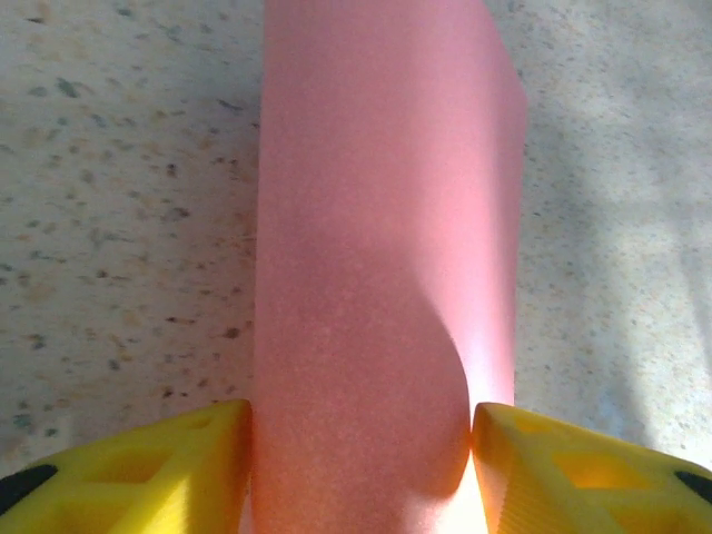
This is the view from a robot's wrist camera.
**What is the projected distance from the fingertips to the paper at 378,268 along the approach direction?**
about 6 millimeters

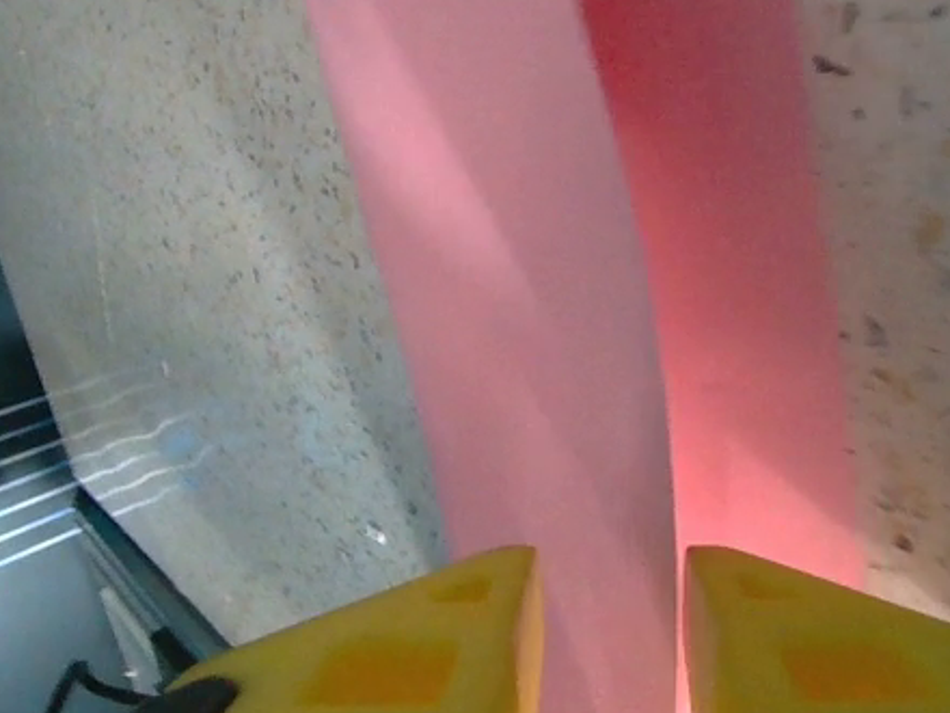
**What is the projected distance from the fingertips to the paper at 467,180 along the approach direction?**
about 65 millimeters

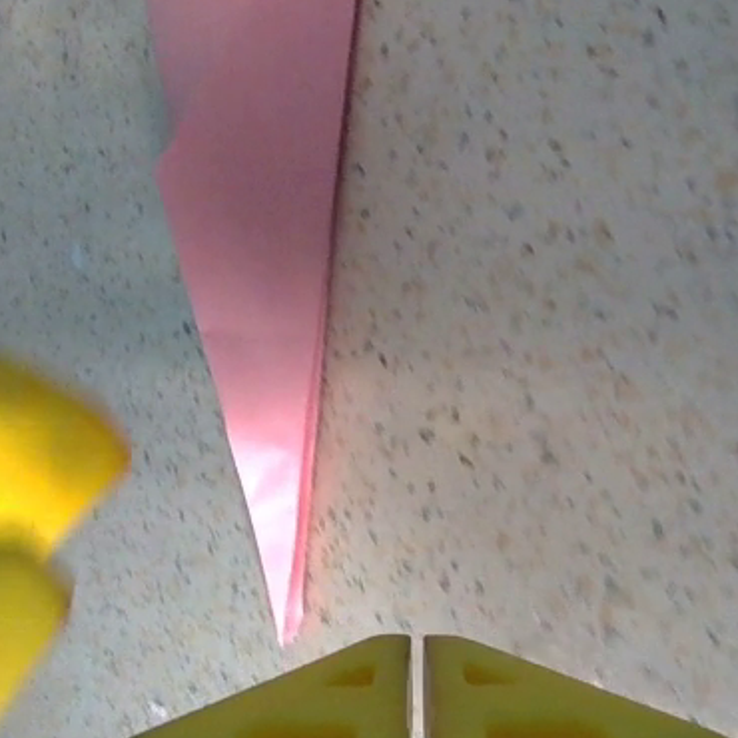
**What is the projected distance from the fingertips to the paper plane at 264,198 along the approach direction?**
about 143 millimeters

